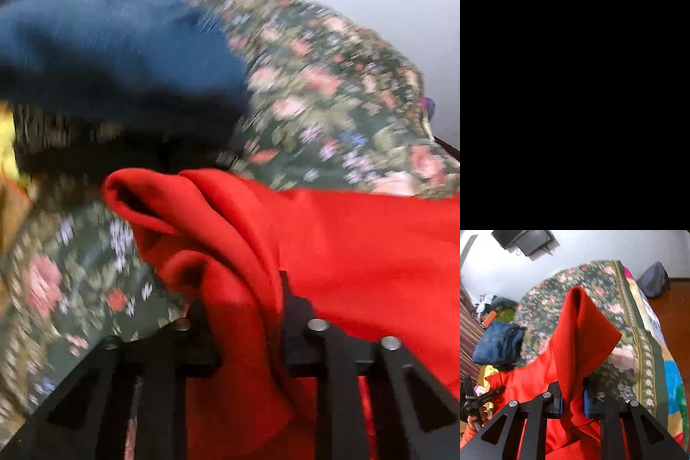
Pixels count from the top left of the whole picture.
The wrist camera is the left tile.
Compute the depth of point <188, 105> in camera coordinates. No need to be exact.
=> 12 cm
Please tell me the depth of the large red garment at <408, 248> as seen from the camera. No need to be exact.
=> 13 cm
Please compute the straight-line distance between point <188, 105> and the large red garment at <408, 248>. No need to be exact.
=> 16 cm
